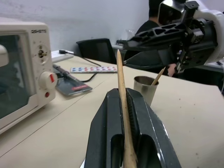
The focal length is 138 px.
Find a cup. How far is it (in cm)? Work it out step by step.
Pixel: (145, 90)
Endpoints: (133, 85), (154, 93)
Span in pixels = sqrt((154 - 133)^2 + (93 - 85)^2) = 22 px
Physical span: about 6.1 cm
Distance from the camera = focal length * physical span / span in pixels = 138 * 6.1 / 22 = 38.3 cm
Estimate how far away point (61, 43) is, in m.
0.82
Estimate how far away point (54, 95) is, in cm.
35.5
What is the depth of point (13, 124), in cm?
26.5
